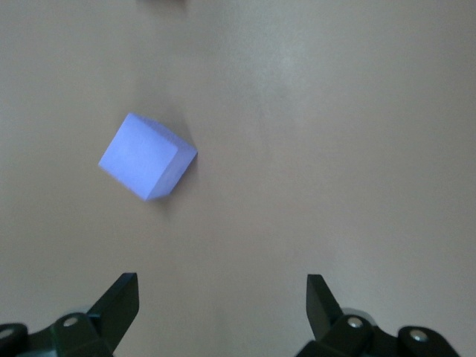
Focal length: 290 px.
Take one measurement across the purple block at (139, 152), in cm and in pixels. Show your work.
Physical size ≈ 8.0 cm
Edges: (114, 135), (178, 180)
Size in the image = √((178 − 114)² + (180 − 135)²) = 78 px
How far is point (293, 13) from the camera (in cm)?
29.9
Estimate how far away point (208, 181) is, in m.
0.323
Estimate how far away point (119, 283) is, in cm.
13.6
